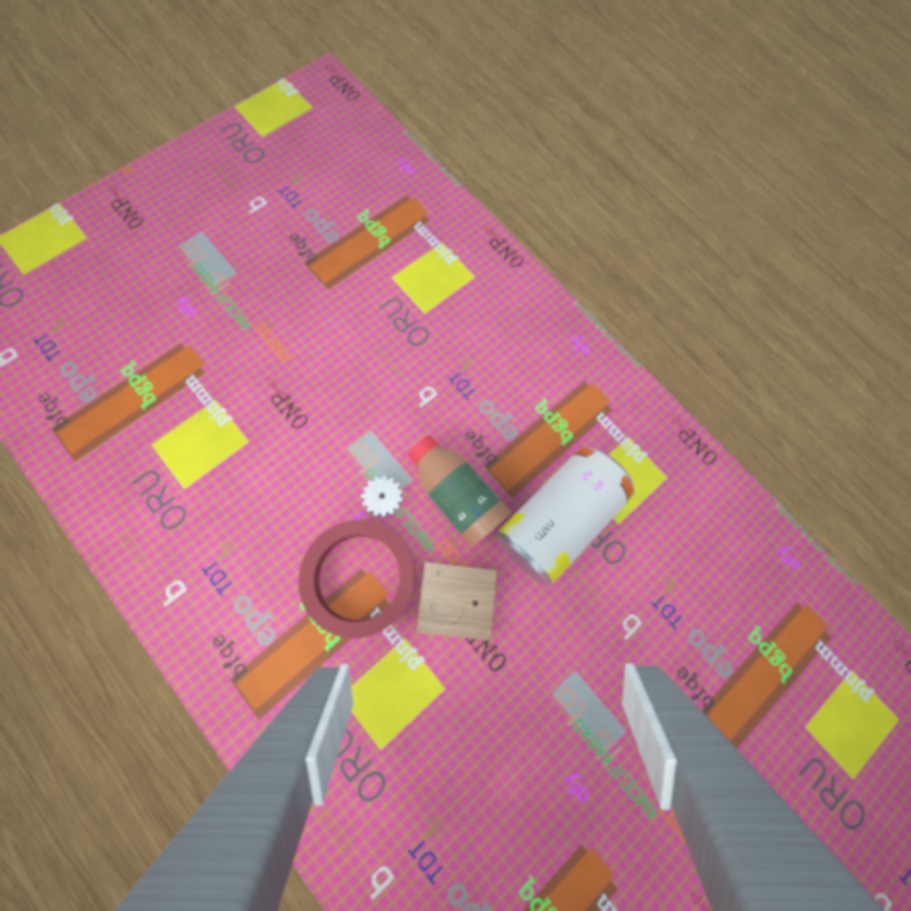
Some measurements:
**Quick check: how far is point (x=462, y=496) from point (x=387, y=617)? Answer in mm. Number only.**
125

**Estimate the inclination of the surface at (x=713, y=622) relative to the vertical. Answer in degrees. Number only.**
90

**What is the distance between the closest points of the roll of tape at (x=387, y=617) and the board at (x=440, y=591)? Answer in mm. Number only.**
7

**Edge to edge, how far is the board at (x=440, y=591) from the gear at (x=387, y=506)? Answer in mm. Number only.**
56

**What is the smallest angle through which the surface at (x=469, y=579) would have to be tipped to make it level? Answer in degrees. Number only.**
0

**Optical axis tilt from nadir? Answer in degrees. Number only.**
15

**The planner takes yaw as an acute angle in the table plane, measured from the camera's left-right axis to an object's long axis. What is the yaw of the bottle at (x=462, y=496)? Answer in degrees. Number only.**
50

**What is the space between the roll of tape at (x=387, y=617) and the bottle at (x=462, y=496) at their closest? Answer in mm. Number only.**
45

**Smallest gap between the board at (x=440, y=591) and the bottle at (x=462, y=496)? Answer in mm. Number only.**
18

